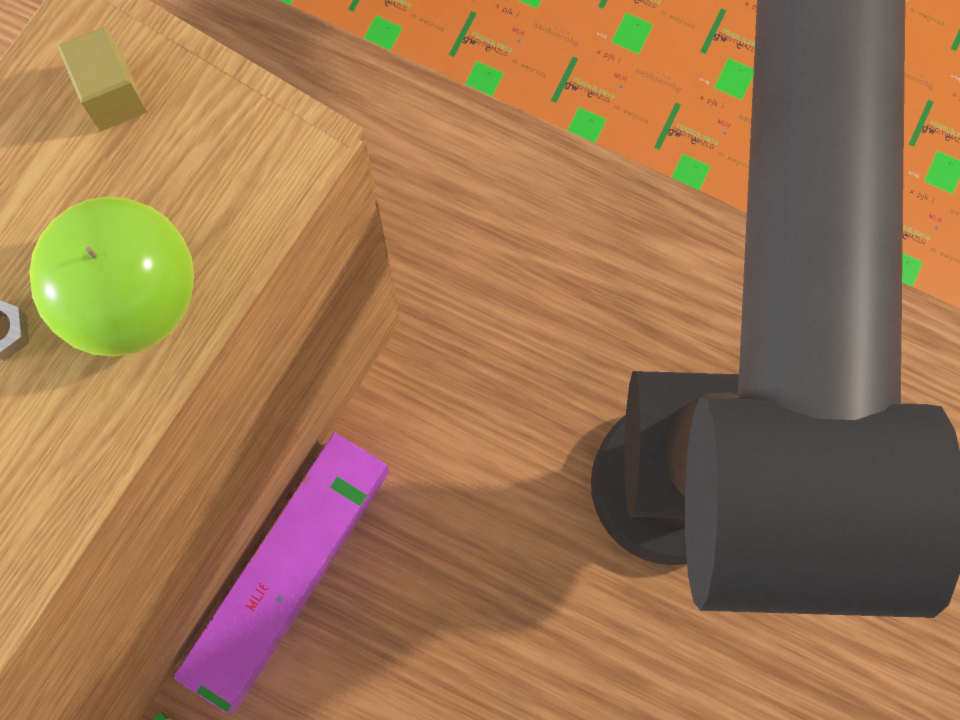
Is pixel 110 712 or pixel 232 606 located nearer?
pixel 110 712

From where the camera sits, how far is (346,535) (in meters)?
1.06

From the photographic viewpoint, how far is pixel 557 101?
81.20 inches

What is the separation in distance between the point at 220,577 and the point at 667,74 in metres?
1.27

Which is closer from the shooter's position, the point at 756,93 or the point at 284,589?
the point at 756,93

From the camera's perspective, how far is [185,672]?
1013mm

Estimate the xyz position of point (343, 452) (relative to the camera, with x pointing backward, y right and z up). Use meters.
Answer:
(-1.047, -0.099, -0.067)

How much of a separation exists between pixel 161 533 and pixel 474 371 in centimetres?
35.7

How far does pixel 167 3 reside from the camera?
116.5 centimetres

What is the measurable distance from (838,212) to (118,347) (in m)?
0.33

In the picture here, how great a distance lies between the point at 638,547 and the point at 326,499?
22.7cm

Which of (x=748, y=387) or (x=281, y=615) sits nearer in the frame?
(x=748, y=387)

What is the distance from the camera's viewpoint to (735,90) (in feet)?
6.78

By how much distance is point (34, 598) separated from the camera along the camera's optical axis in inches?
26.82

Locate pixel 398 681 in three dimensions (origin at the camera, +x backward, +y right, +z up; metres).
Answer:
(-1.051, -0.059, -0.234)

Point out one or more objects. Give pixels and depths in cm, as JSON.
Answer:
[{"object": "block", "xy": [102, 78], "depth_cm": 69.5}]

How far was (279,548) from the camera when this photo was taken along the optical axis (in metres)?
1.03

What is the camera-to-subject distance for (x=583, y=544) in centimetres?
107.4
